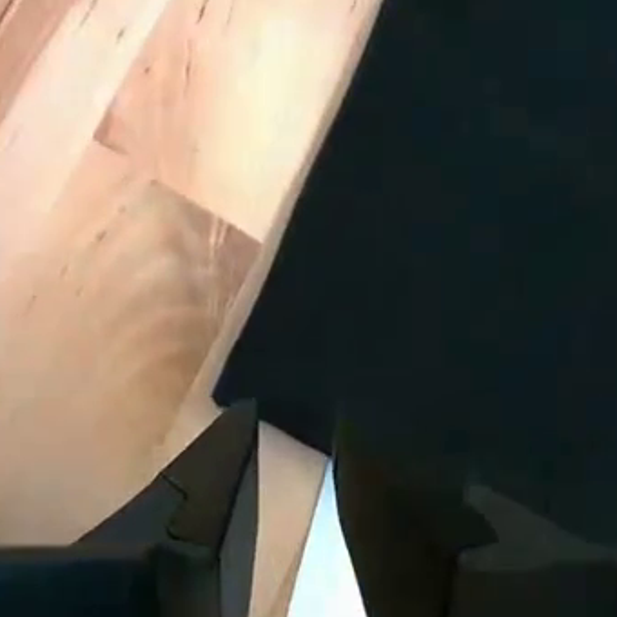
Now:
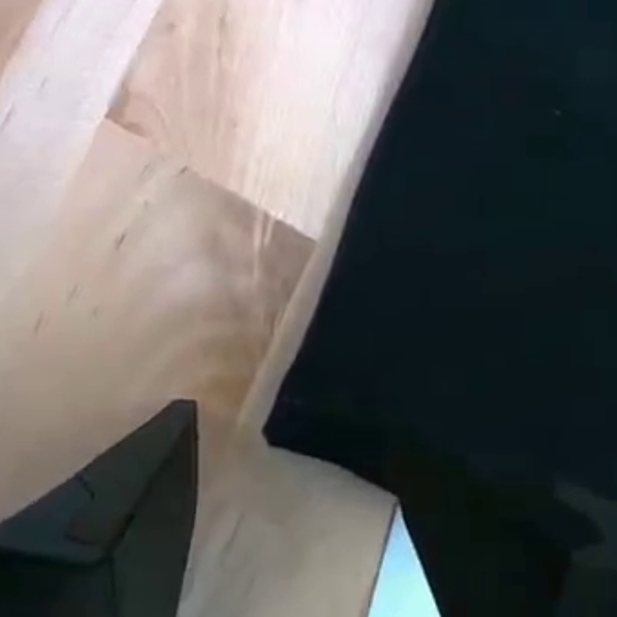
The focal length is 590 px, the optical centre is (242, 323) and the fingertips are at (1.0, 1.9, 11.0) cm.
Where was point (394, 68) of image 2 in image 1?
[329, 107]
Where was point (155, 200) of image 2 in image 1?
[129, 205]
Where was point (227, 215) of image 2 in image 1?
[189, 218]
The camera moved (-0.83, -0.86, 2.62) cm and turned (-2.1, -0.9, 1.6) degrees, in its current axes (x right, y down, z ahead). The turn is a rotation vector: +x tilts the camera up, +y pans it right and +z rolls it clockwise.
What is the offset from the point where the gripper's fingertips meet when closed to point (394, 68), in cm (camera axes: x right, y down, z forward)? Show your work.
Match in image 1: (329, 107)
Lens distortion: small
Corrected for the turn = (329, 107) rotated by (2.1, 0.9, -1.6) degrees = (333, 79)
Shift in x = 333 - 394 = -61 px
Pixels from centre = 333 - 242 = 91 px
Depth = (focal length * move right - pixels from centre * move ahead) / shift = (590 * (-0.83) - 91 * 2.62) / (-61) = (-489.7 - 238.42) / (-61) = -728.12 / (-61) = 11.9 cm
Right of the camera = (x - centre x) * depth / focal length = (394 - 242) * 11.9 / 590 = 3.1 cm
Down from the camera = (y - centre y) * depth / focal length = (68 - 323) * 11.9 / 590 = -5.1 cm
From the fingertips = (right, down, depth) - fingertips = (3.1, -5.1, 11.9) - (1.0, 1.9, 11.0) = (2.1, -7.0, 0.9) cm
Between the fingers? no
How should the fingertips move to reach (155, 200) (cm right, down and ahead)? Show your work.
Match in image 1: (129, 205)
Lens distortion: small
Corrected for the turn = (129, 205) rotated by (2.1, 0.9, -1.6) degrees = (134, 186)
Shift in x = 134 - 155 = -21 px
Pixels from centre = 134 - 242 = -108 px
Depth = (focal length * move right - pixels from centre * move ahead) / shift = (590 * (-0.83) - (-108) * 2.62) / (-21) = (-489.7 - (-282.96)) / (-21) = -206.74 / (-21) = 9.8 cm
Right of the camera = (x - centre x) * depth / focal length = (155 - 242) * 9.8 / 590 = -1.4 cm
Down from the camera = (y - centre y) * depth / focal length = (200 - 323) * 9.8 / 590 = -2.0 cm
From the fingertips = (right, down, depth) - fingertips = (-1.4, -2.0, 9.8) - (1.0, 1.9, 11.0) = (-2.4, -3.9, -1.2) cm
Between the fingers? no
